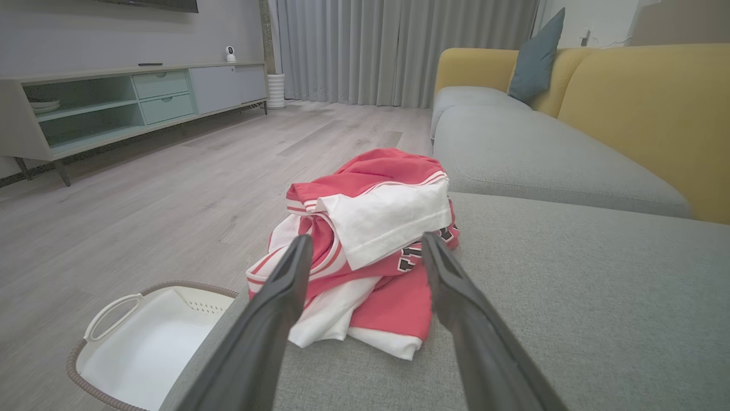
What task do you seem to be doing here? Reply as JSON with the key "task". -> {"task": "picking up clothing from the sofa, perhaps to put it in the basket"}
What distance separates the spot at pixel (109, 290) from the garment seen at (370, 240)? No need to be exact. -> 0.9 meters.
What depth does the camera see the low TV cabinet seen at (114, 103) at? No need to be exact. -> 1.5 meters.
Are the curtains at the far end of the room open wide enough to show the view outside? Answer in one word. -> No
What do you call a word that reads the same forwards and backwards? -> A palindrome
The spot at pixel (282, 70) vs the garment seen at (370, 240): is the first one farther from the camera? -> Yes.
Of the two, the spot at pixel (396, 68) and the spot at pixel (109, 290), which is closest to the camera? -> The spot at pixel (109, 290).
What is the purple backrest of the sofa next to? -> The backrest is yellow, not purple.
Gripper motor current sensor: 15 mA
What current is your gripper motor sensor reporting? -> My gripper motor sensor reports 15 mA.
